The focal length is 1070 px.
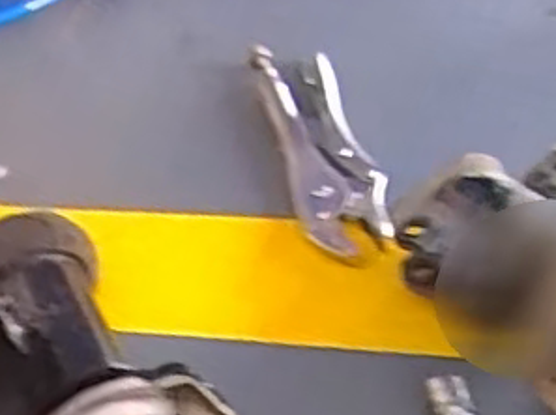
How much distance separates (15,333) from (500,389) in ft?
0.857

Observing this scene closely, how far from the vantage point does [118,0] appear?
3.140 ft

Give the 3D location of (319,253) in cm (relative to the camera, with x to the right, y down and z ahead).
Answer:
(2.7, 3.0, 70.9)

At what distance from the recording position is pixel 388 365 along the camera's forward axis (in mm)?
647

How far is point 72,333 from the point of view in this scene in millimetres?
580

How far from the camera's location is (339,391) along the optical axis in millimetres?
649

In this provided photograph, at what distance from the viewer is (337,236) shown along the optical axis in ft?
2.324

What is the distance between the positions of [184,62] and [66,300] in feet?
1.181

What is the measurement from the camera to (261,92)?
819 mm

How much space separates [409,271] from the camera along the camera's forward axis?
664 mm

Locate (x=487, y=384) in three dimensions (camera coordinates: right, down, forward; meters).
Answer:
(0.116, 0.097, 0.593)

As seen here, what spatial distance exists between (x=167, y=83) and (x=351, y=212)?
0.234m

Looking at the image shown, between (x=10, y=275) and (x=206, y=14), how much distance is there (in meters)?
0.404

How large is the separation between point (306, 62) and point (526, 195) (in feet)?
0.855

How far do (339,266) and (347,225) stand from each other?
3.1 cm

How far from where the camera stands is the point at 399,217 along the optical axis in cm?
65.1

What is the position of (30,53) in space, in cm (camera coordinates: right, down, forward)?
(-20.9, -13.1, 91.2)

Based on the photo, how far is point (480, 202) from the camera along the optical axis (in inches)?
25.53
